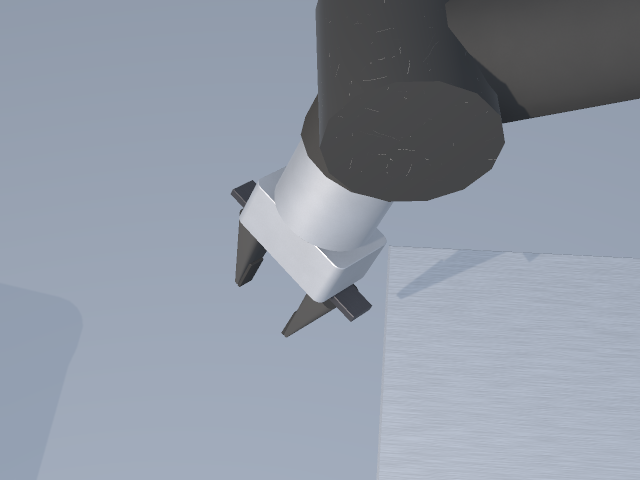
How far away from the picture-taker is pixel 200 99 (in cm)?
217.2

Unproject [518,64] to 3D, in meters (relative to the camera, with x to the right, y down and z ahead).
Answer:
(0.112, -0.099, 0.681)

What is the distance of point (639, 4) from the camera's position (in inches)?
26.08

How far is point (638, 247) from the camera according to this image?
6.425 feet

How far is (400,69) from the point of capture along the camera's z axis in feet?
2.177

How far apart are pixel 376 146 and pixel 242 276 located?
0.233 m

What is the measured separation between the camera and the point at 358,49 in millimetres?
686

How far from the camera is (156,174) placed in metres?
2.069

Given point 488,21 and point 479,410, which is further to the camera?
point 479,410

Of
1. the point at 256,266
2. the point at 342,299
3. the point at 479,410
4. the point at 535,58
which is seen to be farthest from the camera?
the point at 479,410

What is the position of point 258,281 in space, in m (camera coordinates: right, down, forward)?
(-0.099, 0.067, 1.932)

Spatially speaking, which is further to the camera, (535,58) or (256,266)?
(256,266)

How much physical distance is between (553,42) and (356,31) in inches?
4.42

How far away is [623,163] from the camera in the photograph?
6.774 feet

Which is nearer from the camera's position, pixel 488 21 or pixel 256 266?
pixel 488 21

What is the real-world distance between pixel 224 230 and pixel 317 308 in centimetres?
116.3

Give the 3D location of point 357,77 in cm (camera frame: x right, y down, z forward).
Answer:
(2.1, -9.1, 67.4)

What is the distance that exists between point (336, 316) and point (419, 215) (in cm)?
24.3

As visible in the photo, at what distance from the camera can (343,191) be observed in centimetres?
76.1

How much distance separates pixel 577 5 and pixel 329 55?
0.145 meters

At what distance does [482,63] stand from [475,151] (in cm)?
5.3

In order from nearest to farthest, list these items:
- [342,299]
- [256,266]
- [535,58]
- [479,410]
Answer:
[535,58]
[342,299]
[256,266]
[479,410]

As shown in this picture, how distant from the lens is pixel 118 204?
2.031 metres
